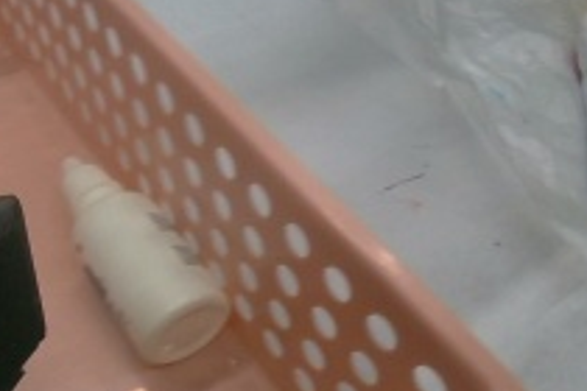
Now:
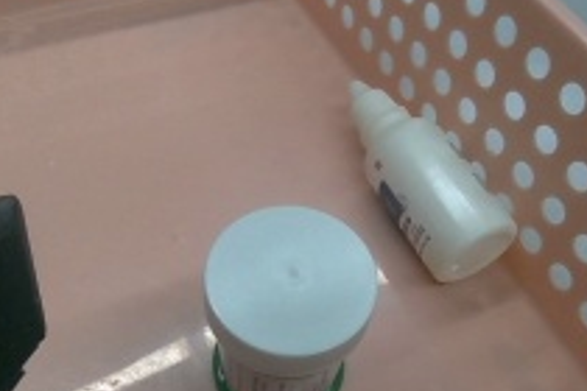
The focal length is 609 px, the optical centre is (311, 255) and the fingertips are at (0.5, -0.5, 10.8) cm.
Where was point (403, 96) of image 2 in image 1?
[122, 168]
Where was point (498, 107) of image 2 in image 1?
[184, 175]
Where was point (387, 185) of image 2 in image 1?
[89, 269]
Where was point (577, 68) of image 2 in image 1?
[219, 133]
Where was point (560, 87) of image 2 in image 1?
[215, 153]
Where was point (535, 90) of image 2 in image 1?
[200, 156]
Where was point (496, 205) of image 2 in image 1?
[194, 277]
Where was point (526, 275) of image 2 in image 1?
[251, 343]
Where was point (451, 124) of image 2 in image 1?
[160, 194]
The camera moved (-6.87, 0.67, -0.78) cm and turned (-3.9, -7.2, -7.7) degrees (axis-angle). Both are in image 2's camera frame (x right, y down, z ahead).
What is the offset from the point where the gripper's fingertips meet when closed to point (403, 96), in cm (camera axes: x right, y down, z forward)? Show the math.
Match in image 1: (122, 168)
Lens distortion: small
Without the rotation = (122, 168) rotated by (3.9, 7.2, 7.7) degrees = (217, 109)
Shift in x = 217 - 403 = -186 px
Pixels from centre = 217 - 311 = -94 px
Depth = (focal length * move right - pixels from centre * move ahead) / shift = (609 * (-6.87) - (-94) * (-0.78)) / (-186) = (-4183.83 - 73.32) / (-186) = -4257.15 / (-186) = 22.9 cm
Right of the camera = (x - centre x) * depth / focal length = (403 - 311) * 22.9 / 609 = 3.5 cm
Down from the camera = (y - centre y) * depth / focal length = (96 - 255) * 22.9 / 609 = -6.0 cm
Offset = (right, down, depth) - fingertips = (3.5, -6.0, 22.9) - (0.5, -0.5, 10.8) = (3.0, -5.5, 12.1) cm
Is that point where the fingertips would close? no
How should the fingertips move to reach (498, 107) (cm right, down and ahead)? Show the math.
Match in image 1: (184, 175)
Lens distortion: small
Without the rotation = (184, 175) rotated by (3.9, 7.2, 7.7) degrees = (275, 123)
Shift in x = 275 - 498 = -223 px
Pixels from centre = 275 - 311 = -36 px
Depth = (focal length * move right - pixels from centre * move ahead) / shift = (609 * (-6.87) - (-36) * (-0.78)) / (-223) = (-4183.83 - 28.08) / (-223) = -4211.91 / (-223) = 18.9 cm
Right of the camera = (x - centre x) * depth / focal length = (498 - 311) * 18.9 / 609 = 5.8 cm
Down from the camera = (y - centre y) * depth / focal length = (107 - 255) * 18.9 / 609 = -4.6 cm
Offset = (right, down, depth) - fingertips = (5.8, -4.6, 18.9) - (0.5, -0.5, 10.8) = (5.3, -4.1, 8.1) cm
Is that point where the fingertips would close? no
